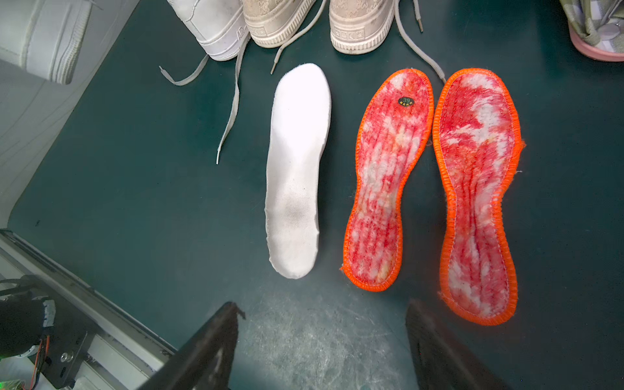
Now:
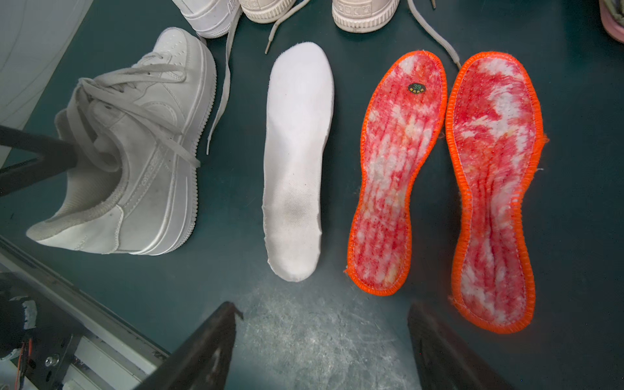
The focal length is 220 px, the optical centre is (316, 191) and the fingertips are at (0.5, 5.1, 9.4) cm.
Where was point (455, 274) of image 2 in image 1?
[442, 270]
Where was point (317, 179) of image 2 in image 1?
[314, 183]
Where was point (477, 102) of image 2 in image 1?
[461, 113]
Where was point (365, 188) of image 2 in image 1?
[359, 191]
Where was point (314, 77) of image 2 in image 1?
[314, 93]
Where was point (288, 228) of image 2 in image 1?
[289, 229]
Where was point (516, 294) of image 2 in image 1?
[499, 288]
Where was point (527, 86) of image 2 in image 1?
[506, 98]
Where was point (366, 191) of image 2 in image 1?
[361, 194]
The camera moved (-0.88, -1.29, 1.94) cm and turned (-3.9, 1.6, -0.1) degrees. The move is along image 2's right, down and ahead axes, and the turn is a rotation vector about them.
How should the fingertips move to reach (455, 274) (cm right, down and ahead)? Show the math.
Match in image 1: (442, 270)
Lens distortion: small
Corrected for the turn = (442, 270) rotated by (3.9, -1.6, 0.1) degrees = (431, 253)
Parallax in x = 431 - 455 = -24 px
Pixels from centre = 431 - 316 = 115 px
Depth = (focal length * move right - pixels from centre * move ahead) / parallax = (220 * (-0.88) - 115 * 1.94) / (-24) = (-193.6 - 223.1) / (-24) = -416.7 / (-24) = 17.4 cm
Right of the camera ≈ 11.0 cm
Down from the camera ≈ 6.2 cm
From the fingertips = (right, down, depth) - fingertips = (11.0, 6.2, 17.4) - (0.5, 5.1, 9.4) = (10.5, 1.1, 8.0) cm
Between the fingers? no
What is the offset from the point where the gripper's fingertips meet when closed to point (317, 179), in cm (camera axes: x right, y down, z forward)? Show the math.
Match in image 1: (314, 183)
Lens distortion: small
Corrected for the turn = (314, 183) rotated by (3.9, -1.6, 0.1) degrees = (308, 168)
Parallax in y = 168 - 179 = -11 px
Pixels from centre = 168 - 191 = -23 px
Depth = (focal length * move down - pixels from centre * move ahead) / parallax = (220 * (-1.29) - (-23) * 1.94) / (-11) = (-283.8 - (-44.62)) / (-11) = -239.18 / (-11) = 21.7 cm
Right of the camera = (x - centre x) * depth / focal length = (317 - 316) * 21.7 / 220 = 0.1 cm
Down from the camera = (y - centre y) * depth / focal length = (179 - 191) * 21.7 / 220 = -1.2 cm
From the fingertips = (right, down, depth) - fingertips = (0.1, -1.2, 21.7) - (0.5, 5.1, 9.4) = (-0.4, -6.3, 12.3) cm
Between the fingers? no
